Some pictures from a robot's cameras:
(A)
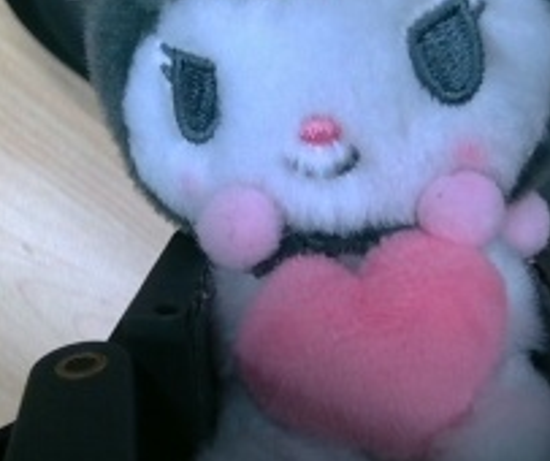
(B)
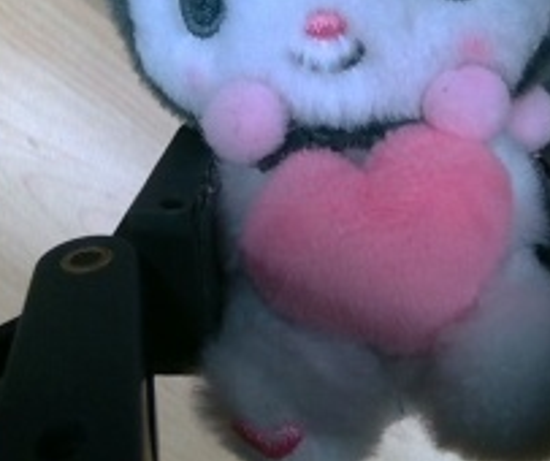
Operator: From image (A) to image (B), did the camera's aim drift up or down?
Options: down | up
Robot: down
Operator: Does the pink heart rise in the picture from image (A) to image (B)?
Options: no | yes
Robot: yes
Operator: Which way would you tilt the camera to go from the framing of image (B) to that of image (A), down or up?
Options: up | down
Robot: up
